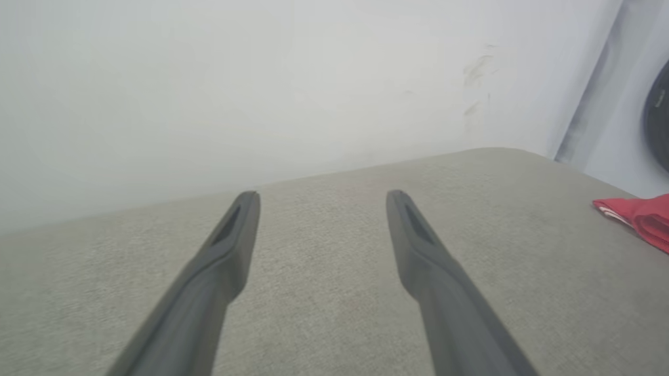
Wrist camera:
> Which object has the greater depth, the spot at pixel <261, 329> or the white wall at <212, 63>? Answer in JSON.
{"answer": "white wall at <212, 63>"}
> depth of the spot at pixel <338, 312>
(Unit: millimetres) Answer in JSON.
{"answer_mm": 229}
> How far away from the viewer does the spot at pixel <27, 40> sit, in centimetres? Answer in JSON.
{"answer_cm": 34.1}
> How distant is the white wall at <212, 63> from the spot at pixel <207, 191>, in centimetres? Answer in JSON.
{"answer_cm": 20.2}
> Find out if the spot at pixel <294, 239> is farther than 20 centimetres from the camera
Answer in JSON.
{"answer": true}
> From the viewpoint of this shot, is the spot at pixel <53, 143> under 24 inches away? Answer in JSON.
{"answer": true}
